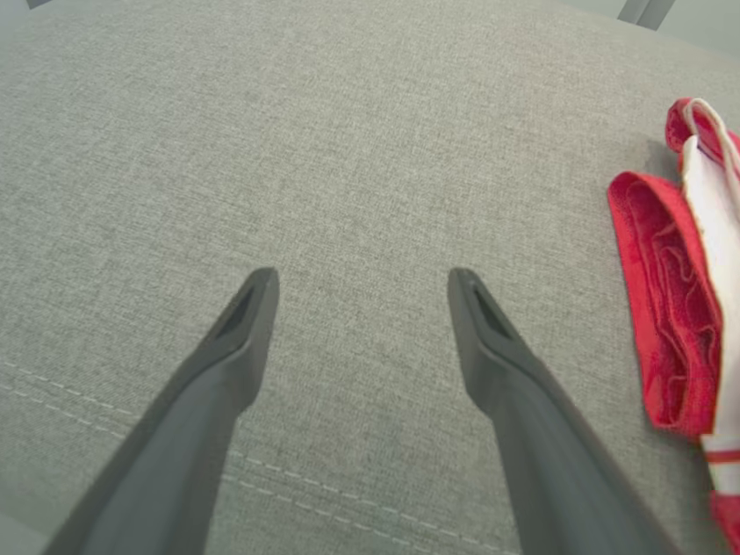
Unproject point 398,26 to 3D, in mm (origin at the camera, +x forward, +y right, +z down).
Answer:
(277, 20, -169)

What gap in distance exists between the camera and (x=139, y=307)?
150mm

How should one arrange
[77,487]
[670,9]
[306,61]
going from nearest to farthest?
[77,487]
[306,61]
[670,9]

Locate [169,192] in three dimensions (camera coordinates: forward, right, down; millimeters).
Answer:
(172, -83, -36)

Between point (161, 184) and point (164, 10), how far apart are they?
0.539 feet

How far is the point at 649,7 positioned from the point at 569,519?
0.859m

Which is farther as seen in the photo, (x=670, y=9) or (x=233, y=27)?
(x=670, y=9)

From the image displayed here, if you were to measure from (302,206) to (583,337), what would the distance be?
0.121 m

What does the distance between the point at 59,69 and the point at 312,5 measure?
0.547 ft

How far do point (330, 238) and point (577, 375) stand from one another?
104mm

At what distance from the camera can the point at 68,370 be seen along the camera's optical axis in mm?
143

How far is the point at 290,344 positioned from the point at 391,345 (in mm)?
36

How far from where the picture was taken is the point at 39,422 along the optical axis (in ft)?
0.470

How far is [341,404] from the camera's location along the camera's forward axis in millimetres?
145

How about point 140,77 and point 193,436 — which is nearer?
point 193,436

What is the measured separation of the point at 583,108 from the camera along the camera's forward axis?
0.806 feet

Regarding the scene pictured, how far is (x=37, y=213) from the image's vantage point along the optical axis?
0.527 feet

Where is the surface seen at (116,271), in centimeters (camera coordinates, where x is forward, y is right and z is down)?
(15.4, -9.4, -0.2)

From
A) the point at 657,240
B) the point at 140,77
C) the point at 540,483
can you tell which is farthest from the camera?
the point at 140,77

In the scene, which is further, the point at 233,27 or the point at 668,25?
the point at 668,25

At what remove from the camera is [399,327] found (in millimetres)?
158

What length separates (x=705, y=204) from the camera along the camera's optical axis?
0.561 ft

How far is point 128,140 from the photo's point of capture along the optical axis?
0.602 feet
